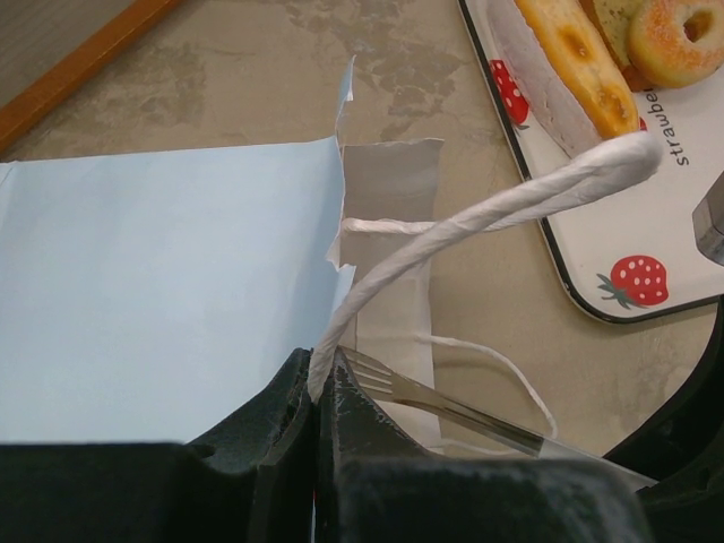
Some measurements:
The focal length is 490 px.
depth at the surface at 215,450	71 mm
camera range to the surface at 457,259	384 mm
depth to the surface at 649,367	382 mm
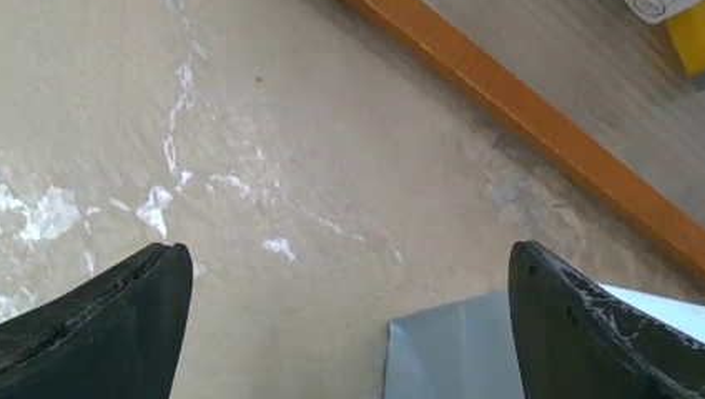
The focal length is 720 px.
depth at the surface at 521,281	136 mm
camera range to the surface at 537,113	322 mm
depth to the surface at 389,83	317 mm
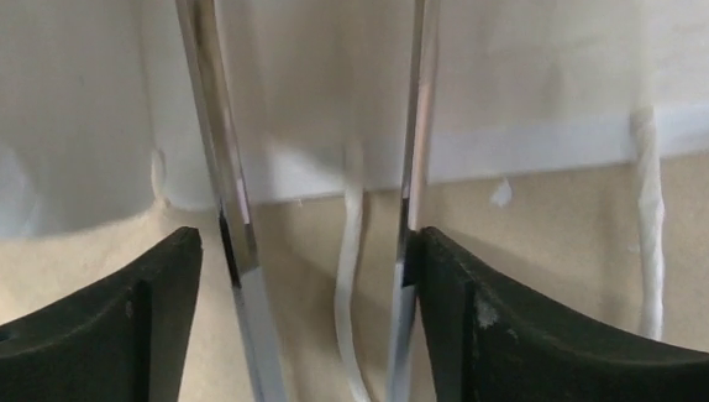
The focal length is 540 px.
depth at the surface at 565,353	67 mm
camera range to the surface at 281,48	153 mm
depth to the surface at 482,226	150 mm
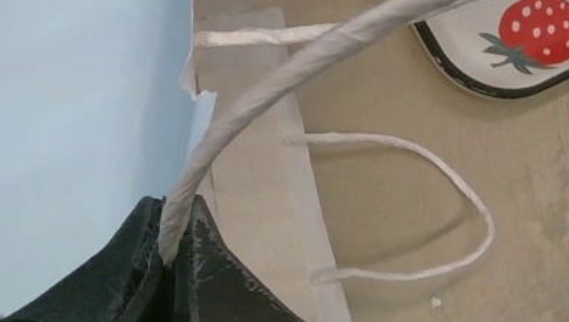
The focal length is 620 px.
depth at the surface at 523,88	357 mm
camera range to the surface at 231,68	334 mm
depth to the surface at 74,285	88 mm
